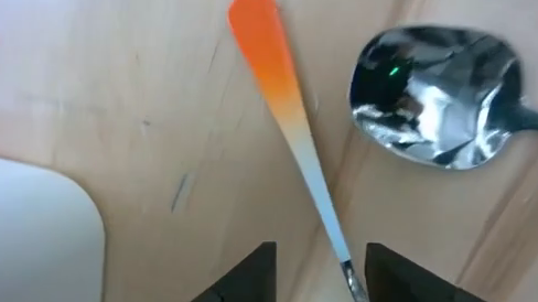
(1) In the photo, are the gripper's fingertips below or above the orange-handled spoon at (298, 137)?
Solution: below
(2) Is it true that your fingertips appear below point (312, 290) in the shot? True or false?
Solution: false
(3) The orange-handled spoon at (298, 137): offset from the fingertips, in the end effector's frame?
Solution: 0.3 inches left; 1.3 inches up; 1.0 inches forward
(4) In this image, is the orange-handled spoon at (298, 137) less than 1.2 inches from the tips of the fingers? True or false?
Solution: false
